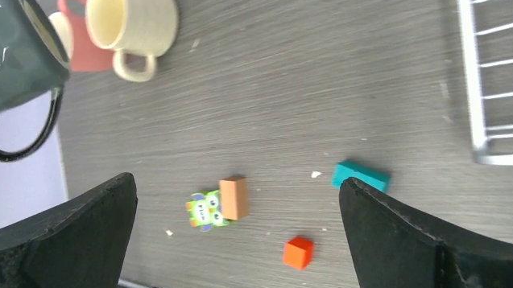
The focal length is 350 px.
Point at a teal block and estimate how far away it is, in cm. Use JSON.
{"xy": [349, 166], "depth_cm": 34.7}
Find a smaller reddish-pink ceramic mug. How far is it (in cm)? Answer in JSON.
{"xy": [90, 58], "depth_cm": 50.7}
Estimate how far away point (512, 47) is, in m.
0.28
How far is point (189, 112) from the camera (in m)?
0.50
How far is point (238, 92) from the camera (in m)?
0.44
